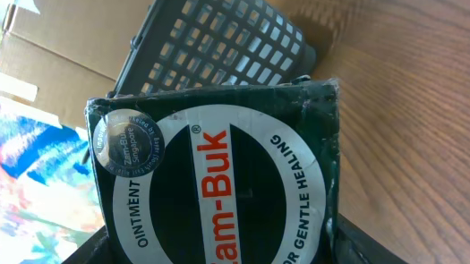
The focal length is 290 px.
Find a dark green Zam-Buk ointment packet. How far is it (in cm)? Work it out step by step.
Pixel: (215, 157)
Endpoints: (99, 191), (338, 185)
Apparent size = sqrt((338 - 99)^2 + (191 - 185)^2) = 239 px
True size ≈ 5.3 cm
Depth = focal length * true size / apparent size = 290 * 5.3 / 239 = 6.4 cm
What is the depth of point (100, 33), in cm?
88.3
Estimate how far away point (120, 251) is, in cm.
7.3
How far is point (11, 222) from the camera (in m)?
1.10
